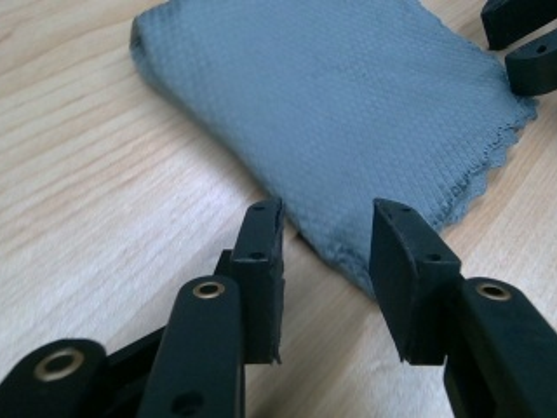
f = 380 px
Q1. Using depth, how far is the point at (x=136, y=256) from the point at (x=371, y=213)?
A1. approximately 6.8 cm

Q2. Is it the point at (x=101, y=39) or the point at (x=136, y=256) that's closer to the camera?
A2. the point at (x=136, y=256)

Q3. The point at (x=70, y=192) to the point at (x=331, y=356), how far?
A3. approximately 9.1 cm

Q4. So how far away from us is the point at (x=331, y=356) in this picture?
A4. approximately 10.1 cm

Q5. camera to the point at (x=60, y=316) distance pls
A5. approximately 10.0 cm

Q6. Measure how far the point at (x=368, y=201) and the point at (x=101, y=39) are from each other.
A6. approximately 12.2 cm

